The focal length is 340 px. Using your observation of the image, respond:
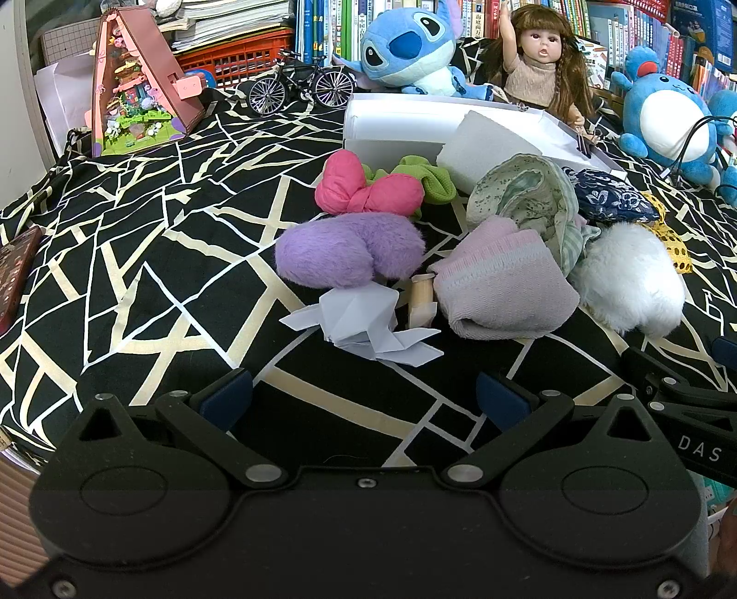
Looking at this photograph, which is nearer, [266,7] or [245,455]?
[245,455]

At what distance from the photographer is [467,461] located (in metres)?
0.062

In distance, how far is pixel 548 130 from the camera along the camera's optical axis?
1.347 ft

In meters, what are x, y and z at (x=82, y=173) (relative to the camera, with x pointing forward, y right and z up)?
(0.351, -0.414, 0.171)

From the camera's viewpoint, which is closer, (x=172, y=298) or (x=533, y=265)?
(x=533, y=265)

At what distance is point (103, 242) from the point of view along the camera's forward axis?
0.753ft

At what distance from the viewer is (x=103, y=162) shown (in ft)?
1.243

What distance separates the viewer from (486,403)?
12.6cm

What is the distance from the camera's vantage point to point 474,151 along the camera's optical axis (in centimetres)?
21.2

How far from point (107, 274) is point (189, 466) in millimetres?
219

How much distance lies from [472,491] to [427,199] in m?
0.188

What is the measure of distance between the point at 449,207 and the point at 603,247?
122 millimetres

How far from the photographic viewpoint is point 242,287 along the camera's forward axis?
190 millimetres

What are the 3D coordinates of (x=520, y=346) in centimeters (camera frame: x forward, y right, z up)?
(16.3, 7.9, -2.9)

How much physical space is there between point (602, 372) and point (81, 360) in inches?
11.53

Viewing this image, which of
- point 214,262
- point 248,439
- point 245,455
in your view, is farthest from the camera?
point 214,262

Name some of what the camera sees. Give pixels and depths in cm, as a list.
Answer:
- pink toy house [133, 84]: 34.9 cm
- pink knit sock [502, 286]: 14.3 cm
- pink bow [370, 190]: 19.9 cm
- toy bicycle [300, 85]: 47.6 cm
- white foam block [488, 142]: 20.6 cm
- purple fluffy plush [351, 251]: 15.0 cm

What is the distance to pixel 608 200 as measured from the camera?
18.3cm
